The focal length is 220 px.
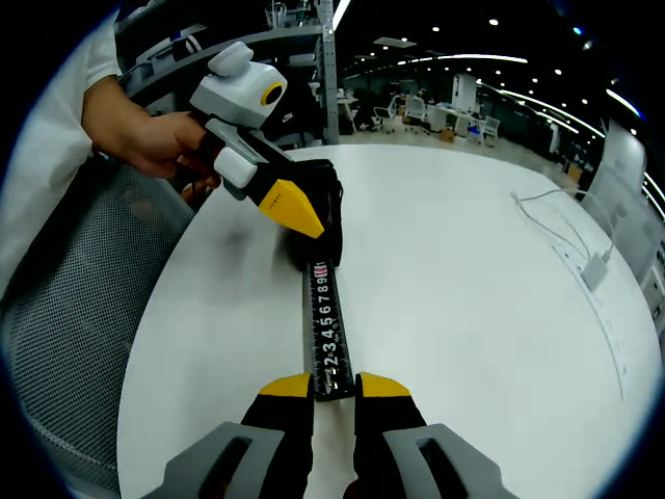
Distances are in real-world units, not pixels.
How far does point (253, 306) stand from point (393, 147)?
20.51 inches

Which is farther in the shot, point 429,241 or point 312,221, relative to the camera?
point 429,241

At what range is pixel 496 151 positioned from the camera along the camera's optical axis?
2.79 metres

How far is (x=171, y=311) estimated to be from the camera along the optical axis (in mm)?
168

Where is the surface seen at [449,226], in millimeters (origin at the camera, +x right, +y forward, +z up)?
(147, 252, 49)

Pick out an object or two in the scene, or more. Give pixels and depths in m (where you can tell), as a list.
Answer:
- mesh chair (73, 323)
- black tape measure case (324, 204): 0.167 m

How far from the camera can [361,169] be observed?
376 millimetres

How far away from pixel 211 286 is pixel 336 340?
0.14 metres

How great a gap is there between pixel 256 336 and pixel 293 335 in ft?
0.10

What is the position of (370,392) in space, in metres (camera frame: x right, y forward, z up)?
(0.015, 0.082, -0.054)

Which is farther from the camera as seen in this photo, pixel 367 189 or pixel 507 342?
pixel 367 189

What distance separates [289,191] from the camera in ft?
0.47

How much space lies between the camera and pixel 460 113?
2653 mm

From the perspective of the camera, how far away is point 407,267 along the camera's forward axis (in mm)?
203

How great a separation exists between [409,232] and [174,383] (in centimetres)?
27.8

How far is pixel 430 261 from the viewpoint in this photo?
20.9 cm

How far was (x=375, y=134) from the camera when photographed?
3072 mm

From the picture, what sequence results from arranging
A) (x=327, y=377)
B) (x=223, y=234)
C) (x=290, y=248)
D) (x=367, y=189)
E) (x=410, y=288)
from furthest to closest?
(x=367, y=189)
(x=223, y=234)
(x=290, y=248)
(x=410, y=288)
(x=327, y=377)
